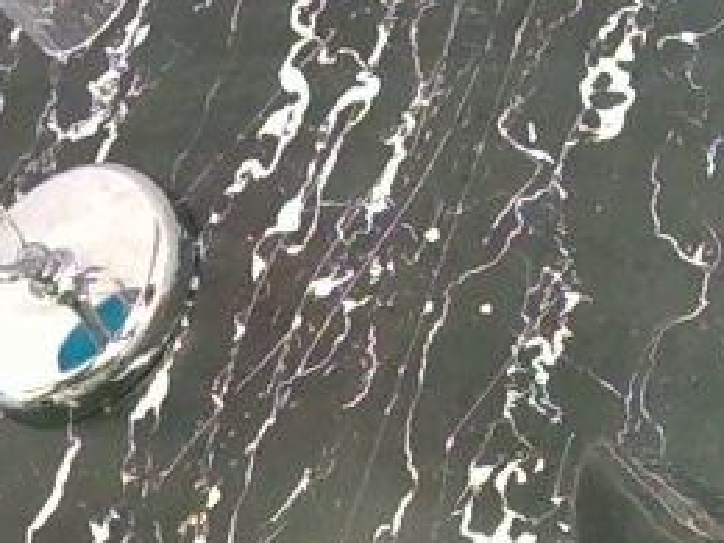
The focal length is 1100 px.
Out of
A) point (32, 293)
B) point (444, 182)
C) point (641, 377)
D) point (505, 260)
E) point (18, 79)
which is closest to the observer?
point (641, 377)

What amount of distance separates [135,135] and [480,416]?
11.16 inches

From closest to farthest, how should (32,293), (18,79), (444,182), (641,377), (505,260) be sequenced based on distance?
(641,377), (505,260), (444,182), (32,293), (18,79)

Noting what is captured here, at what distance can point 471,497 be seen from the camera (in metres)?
0.432

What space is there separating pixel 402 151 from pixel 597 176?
9.8 cm

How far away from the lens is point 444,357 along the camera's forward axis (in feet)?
1.533

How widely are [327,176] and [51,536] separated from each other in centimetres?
21.9

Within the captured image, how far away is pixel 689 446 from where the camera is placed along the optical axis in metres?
0.405

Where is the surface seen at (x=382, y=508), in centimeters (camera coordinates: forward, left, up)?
(44.5, -0.8, -9.7)

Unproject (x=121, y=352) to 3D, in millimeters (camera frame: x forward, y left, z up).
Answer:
(527, 117, -39)

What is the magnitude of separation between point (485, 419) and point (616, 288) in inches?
2.95

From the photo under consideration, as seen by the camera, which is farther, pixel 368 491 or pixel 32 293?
pixel 32 293

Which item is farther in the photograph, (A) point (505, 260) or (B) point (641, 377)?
(A) point (505, 260)

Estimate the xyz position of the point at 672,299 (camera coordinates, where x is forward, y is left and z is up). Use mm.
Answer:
(436, -122, -11)

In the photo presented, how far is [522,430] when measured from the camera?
1.431ft

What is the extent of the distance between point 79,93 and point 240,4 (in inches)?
4.49

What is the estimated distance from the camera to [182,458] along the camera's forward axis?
1.643 feet

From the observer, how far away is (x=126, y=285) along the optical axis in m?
0.541

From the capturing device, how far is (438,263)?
1.613 feet

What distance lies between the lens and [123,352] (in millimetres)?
527

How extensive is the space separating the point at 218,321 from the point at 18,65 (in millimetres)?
280

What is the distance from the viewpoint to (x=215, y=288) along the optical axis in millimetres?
541

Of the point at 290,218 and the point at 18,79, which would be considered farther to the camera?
the point at 18,79
